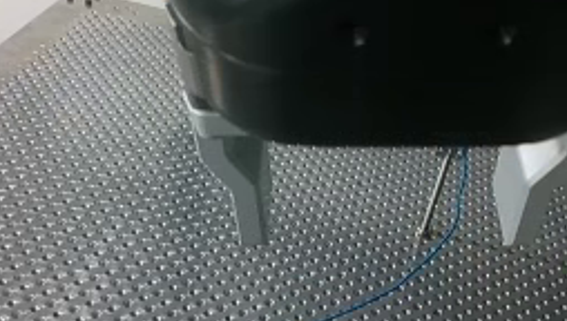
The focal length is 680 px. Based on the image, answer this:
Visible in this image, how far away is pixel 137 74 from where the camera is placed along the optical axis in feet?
3.073

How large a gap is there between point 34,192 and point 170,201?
0.443 ft

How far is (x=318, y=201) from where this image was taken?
2.499ft

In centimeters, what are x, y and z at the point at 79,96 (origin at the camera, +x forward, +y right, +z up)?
(87.3, -25.2, 7.8)

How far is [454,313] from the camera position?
64.6 cm

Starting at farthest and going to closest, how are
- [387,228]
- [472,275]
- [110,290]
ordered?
[387,228]
[472,275]
[110,290]

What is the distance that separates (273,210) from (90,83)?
32.5 centimetres

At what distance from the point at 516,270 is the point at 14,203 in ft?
1.716

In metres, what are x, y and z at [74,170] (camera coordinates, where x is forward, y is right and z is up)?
(0.754, -0.224, -0.012)

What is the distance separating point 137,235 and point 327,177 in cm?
23.6

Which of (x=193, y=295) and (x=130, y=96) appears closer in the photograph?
(x=193, y=295)

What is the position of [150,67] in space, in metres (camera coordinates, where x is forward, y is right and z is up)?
(0.957, -0.181, 0.126)

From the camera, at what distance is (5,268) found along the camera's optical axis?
627mm

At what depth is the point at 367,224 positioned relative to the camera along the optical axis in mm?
741

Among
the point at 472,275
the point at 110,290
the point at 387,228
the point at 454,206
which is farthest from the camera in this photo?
the point at 454,206

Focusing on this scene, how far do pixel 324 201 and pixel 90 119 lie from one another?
301 mm

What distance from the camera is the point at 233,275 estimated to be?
0.653 m

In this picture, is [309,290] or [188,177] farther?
[188,177]

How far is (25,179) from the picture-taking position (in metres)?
0.732

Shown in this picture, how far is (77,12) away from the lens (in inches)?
41.93

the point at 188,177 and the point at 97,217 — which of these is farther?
the point at 188,177

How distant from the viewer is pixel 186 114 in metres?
0.874

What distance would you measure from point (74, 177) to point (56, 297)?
0.569ft
